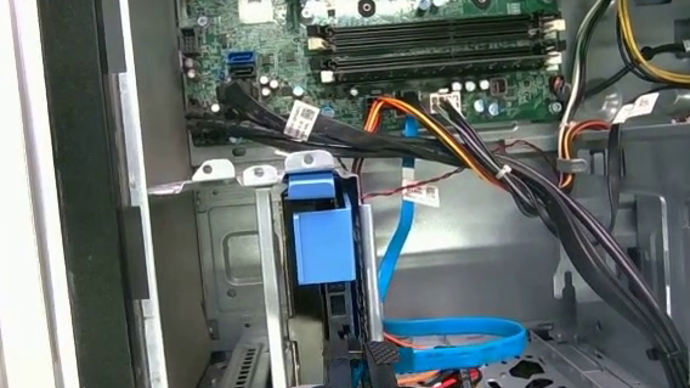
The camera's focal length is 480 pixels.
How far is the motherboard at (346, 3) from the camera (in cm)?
31.0
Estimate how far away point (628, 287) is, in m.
0.220
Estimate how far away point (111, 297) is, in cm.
15.6
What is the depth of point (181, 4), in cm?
30.6
